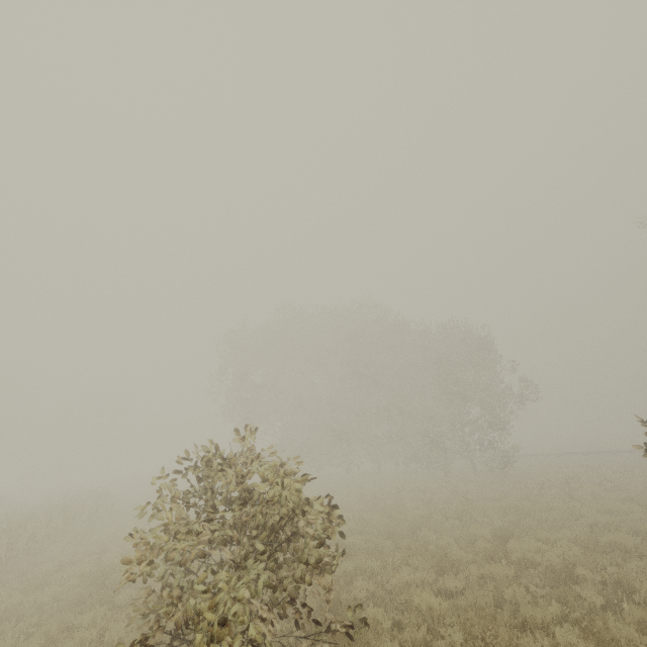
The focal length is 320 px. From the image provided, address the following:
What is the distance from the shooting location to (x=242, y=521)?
5465 millimetres

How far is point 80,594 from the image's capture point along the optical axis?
8250mm

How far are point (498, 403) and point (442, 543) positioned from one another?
1667 centimetres

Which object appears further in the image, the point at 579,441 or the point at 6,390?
the point at 579,441

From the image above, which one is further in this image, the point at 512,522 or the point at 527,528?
the point at 512,522

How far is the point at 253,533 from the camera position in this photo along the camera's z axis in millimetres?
4695

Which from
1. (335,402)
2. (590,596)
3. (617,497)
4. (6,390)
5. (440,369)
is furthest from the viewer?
(6,390)

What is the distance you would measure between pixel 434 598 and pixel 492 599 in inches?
63.7

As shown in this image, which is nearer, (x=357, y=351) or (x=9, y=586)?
(x=9, y=586)

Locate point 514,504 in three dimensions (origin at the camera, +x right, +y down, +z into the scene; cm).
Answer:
(844, 804, 1433)

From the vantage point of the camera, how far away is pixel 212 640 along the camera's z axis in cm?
354

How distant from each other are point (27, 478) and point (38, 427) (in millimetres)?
7050

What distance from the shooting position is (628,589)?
263 inches

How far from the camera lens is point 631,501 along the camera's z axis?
12758 millimetres

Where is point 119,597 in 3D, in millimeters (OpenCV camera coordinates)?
(-5028, 6774, 7984)

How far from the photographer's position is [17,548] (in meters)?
12.0

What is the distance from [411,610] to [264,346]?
30.4 m

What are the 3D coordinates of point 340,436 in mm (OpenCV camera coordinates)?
(1317, 8901, 25547)

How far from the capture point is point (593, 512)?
11.4m

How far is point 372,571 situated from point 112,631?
234 inches

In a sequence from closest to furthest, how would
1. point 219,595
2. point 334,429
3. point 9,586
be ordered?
point 219,595
point 9,586
point 334,429
